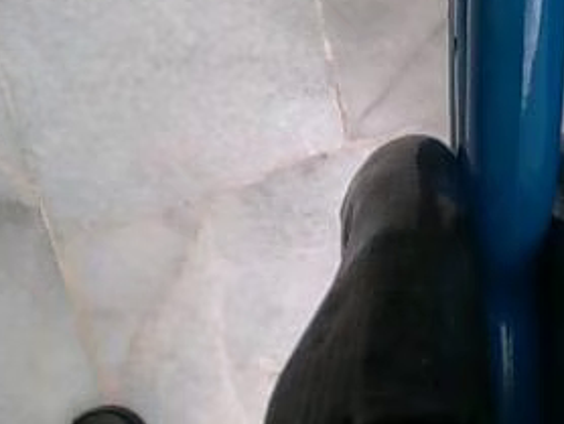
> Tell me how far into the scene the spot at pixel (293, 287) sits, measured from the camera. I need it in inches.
26.5
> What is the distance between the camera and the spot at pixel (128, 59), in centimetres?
66.6
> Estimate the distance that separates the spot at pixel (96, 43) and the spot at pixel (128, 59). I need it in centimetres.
2.7
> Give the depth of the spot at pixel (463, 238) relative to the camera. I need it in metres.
0.069
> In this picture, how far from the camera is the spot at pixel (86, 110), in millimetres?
661
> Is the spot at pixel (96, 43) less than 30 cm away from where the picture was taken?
no
